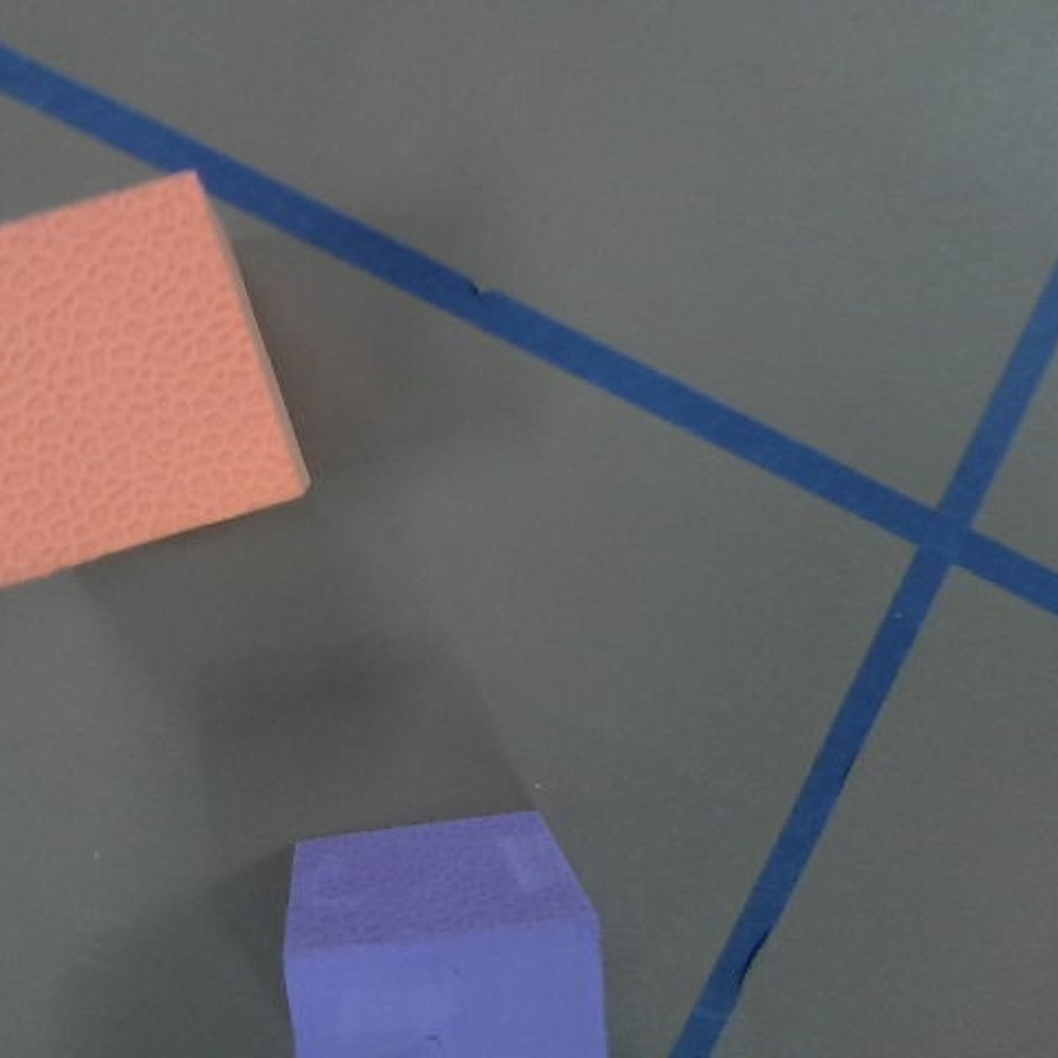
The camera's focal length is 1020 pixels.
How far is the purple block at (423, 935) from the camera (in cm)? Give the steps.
Real span ≈ 5.7 cm
Edge pixels: (287, 935), (598, 935)
Apparent span = 598 - 287 = 311 px
Distance from the camera = focal length * real span / apparent span = 1020 * 5.7 / 311 = 18.7 cm
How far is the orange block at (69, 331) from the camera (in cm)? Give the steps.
Real span ≈ 5.7 cm
Edge pixels: (35, 217), (134, 544)
Apparent span = sqrt((134 - 35)^2 + (544 - 217)^2) = 342 px
Distance from the camera = focal length * real span / apparent span = 1020 * 5.7 / 342 = 17.0 cm
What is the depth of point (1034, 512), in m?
0.255
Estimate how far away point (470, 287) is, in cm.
23.8
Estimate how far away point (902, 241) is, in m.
0.246
